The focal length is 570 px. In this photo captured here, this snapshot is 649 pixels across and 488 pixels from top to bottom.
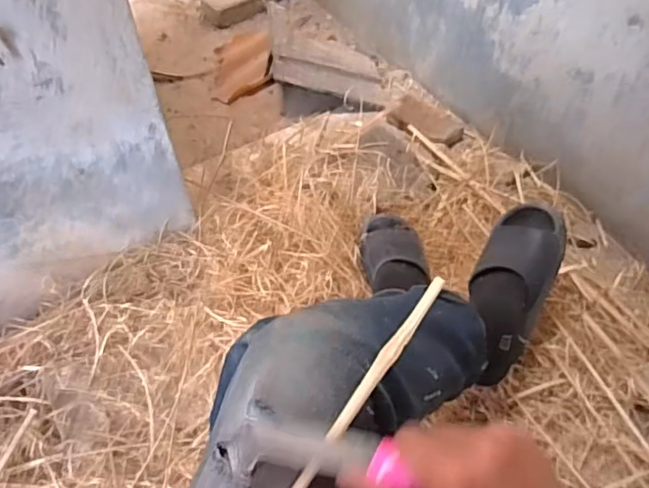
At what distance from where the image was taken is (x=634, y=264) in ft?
3.477

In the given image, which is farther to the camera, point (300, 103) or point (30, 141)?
point (300, 103)

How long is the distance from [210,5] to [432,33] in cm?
69.3

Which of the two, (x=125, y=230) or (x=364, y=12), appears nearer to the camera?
(x=125, y=230)

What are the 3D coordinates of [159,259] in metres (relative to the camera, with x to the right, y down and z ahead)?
(-0.312, 0.030, 1.066)

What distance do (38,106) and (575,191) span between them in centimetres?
97.9

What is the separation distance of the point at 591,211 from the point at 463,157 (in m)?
0.285

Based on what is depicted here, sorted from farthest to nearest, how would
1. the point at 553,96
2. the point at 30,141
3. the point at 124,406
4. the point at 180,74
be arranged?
1. the point at 180,74
2. the point at 553,96
3. the point at 124,406
4. the point at 30,141

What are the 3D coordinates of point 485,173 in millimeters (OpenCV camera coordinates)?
(337, -148, 1184)

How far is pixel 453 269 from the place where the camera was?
107.3 centimetres

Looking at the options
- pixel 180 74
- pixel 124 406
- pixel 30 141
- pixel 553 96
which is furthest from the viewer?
pixel 180 74

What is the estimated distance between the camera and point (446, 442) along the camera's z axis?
13.42 inches

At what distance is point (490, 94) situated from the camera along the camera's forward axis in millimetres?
1252

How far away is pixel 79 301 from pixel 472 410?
699 mm

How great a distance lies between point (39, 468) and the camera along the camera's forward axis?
882mm

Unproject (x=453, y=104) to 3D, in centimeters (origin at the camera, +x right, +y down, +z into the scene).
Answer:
(31.5, -34.0, 137.8)

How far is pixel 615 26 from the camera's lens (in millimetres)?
934

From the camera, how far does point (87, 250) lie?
100.4 cm

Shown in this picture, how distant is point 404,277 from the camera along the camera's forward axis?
3.287 ft

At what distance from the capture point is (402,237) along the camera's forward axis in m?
1.070

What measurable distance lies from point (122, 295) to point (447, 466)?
0.833 meters

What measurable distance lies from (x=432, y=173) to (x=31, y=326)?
0.825 meters

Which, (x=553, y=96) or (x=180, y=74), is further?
(x=180, y=74)
